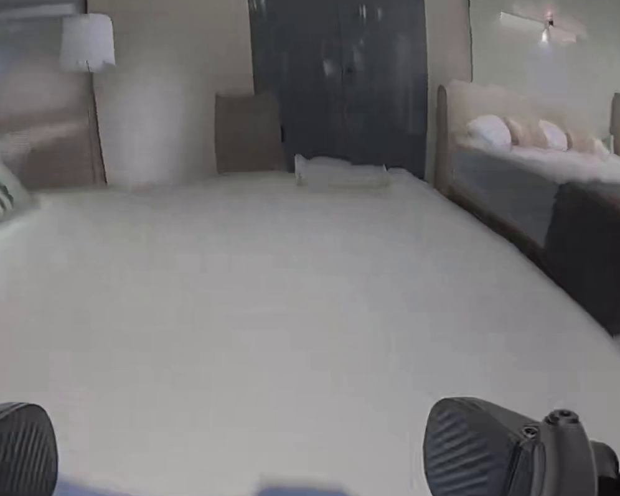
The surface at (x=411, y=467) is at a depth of 28.6 centimetres.
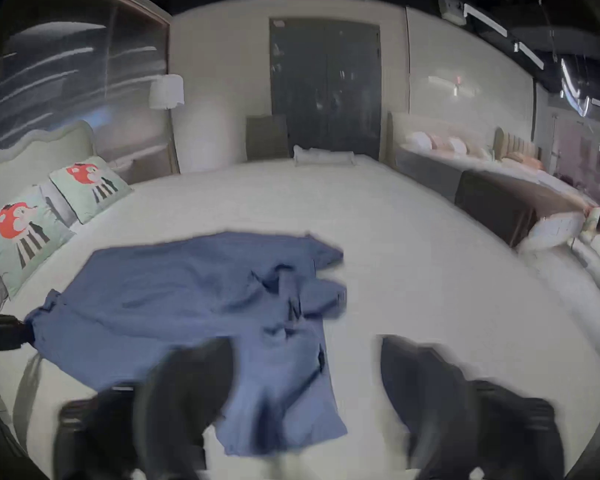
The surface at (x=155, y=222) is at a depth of 52.7 centimetres.
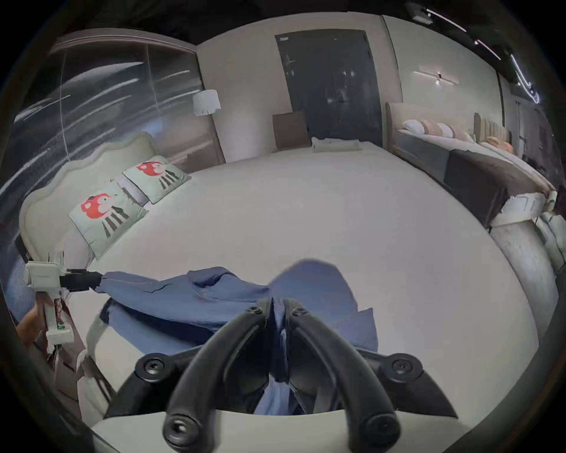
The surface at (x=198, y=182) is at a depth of 100.2 centimetres.
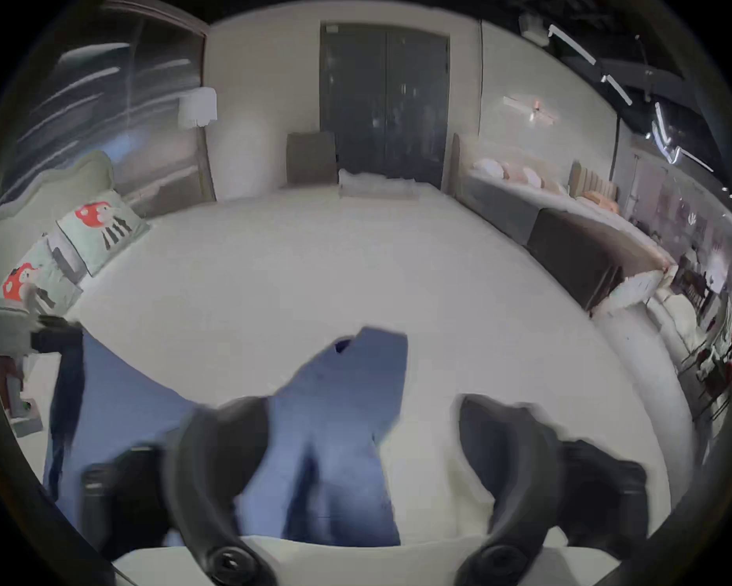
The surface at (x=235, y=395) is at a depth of 19.2 centimetres.
